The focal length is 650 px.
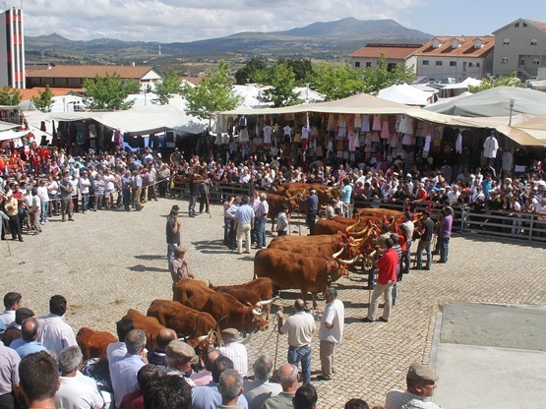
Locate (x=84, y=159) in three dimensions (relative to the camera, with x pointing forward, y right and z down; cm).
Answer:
(2988, -868, -206)

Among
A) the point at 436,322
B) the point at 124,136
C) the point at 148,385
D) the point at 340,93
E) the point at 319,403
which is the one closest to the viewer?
the point at 148,385

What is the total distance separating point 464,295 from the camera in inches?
575

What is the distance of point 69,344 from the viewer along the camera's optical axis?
770cm

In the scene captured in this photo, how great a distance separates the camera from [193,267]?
654 inches

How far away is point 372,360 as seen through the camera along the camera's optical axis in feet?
36.2

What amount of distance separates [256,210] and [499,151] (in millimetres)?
10985

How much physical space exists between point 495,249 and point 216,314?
10.3 meters

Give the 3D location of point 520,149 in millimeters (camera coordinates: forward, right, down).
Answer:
(24671, 9290, -2046)

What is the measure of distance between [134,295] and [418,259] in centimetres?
714

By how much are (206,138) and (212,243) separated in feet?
49.5

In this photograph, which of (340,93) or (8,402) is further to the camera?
(340,93)

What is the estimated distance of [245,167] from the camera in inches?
987

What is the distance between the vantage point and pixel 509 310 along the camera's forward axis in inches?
538

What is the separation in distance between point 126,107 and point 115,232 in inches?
1215

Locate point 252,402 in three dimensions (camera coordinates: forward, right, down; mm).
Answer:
(6284, -200, 1913)

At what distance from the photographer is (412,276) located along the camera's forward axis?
1599 cm

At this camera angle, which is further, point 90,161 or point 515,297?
point 90,161

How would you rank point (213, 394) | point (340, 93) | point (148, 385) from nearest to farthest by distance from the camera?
point (148, 385) → point (213, 394) → point (340, 93)

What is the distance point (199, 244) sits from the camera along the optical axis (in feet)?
62.0

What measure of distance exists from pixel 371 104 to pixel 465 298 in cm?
1435

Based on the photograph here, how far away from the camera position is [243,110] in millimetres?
29430

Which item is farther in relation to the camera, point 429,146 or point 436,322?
point 429,146
